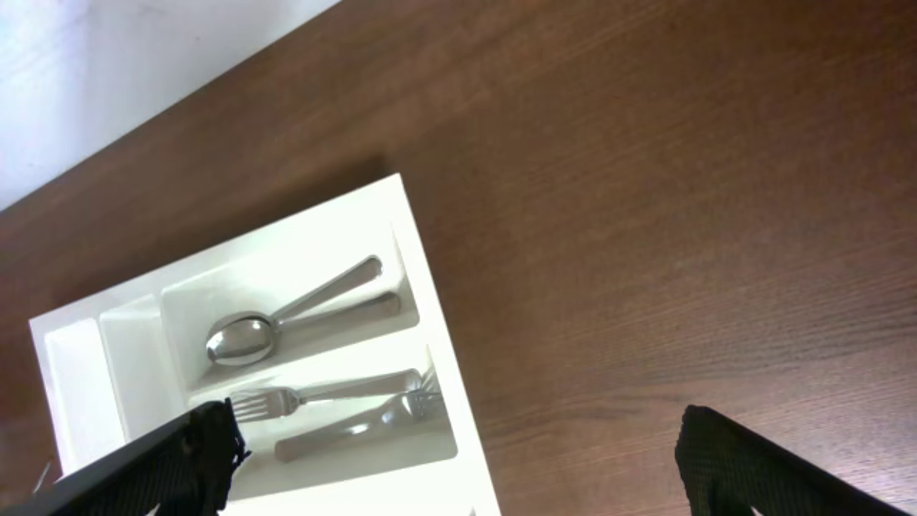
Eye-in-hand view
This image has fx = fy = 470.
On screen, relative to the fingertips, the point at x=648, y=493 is lower.
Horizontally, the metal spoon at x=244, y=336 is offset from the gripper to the left.
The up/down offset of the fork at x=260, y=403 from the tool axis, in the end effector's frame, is 9.3 inches down.
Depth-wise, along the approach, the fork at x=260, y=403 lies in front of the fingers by 10.5 inches.
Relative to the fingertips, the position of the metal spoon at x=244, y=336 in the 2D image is higher.
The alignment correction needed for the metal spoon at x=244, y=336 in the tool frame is 7.8 inches to the left and 6.9 inches down.
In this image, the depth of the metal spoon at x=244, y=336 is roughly 17.0 inches.
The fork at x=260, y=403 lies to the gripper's left.
